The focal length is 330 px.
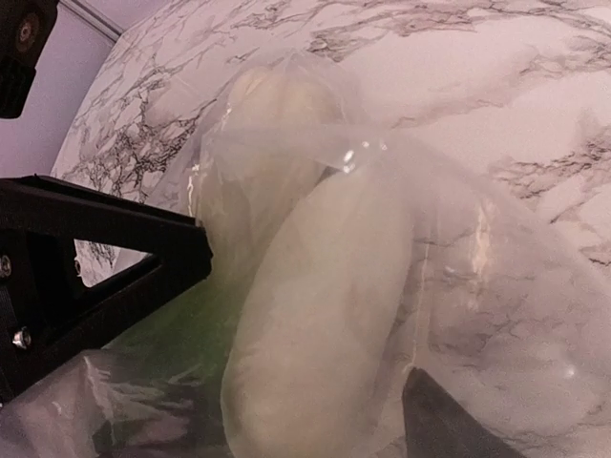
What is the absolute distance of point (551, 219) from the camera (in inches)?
4.24

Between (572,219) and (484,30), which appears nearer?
(572,219)

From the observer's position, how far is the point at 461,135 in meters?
0.14

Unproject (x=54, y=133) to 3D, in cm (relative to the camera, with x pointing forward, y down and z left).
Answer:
(50.6, -18.3, 47.8)

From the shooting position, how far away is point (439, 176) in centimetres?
13.9

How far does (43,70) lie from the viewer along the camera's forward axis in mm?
466

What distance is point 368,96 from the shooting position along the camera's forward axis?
0.17 meters

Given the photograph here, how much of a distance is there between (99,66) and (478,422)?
2.668 feet

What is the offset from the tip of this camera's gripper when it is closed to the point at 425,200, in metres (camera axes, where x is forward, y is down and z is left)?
(0.045, -0.063, -0.054)

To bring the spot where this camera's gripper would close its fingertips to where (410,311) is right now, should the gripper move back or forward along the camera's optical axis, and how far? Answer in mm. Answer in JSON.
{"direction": "forward", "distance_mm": 34}

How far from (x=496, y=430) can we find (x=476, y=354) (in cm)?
3.4

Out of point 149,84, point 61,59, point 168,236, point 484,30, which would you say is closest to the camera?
point 168,236

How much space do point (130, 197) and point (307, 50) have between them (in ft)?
0.64

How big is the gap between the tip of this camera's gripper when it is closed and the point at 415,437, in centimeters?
3.8

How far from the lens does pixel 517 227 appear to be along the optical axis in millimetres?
115

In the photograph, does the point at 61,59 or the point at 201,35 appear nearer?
the point at 201,35

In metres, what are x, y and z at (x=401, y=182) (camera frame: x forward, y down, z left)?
(0.144, -0.020, -0.047)

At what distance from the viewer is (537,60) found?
0.413 ft

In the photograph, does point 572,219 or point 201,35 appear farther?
point 201,35

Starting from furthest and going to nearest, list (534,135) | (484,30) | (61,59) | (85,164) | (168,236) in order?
1. (61,59)
2. (85,164)
3. (484,30)
4. (534,135)
5. (168,236)

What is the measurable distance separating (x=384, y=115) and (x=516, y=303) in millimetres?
112

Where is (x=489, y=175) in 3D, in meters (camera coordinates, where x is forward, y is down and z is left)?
(0.127, -0.023, -0.084)

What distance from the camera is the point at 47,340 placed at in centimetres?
7.6

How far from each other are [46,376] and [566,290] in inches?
7.27

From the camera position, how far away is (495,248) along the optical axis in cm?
11.8

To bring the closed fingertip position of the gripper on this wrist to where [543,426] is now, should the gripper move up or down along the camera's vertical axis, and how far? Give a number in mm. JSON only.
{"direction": "down", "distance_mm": 25}

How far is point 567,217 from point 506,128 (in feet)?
0.16
